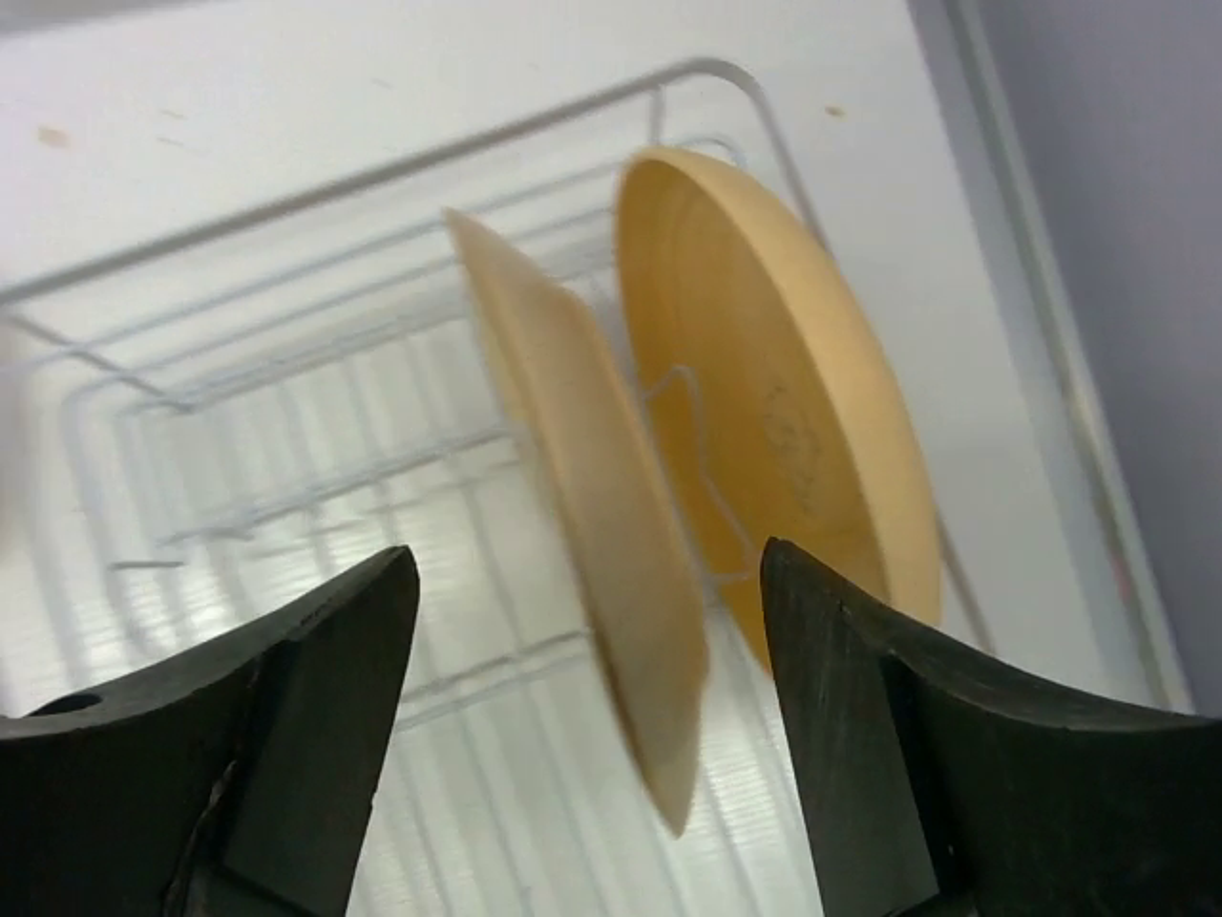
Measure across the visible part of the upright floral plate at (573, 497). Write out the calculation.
Actual size ≈ 13.4 cm
Edges: (509, 244), (698, 750)
Size in pixels = √((698 − 509)² + (750 − 244)²) = 540 px
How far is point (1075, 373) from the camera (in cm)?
38.2
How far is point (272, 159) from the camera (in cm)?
37.3
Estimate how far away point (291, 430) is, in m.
0.356
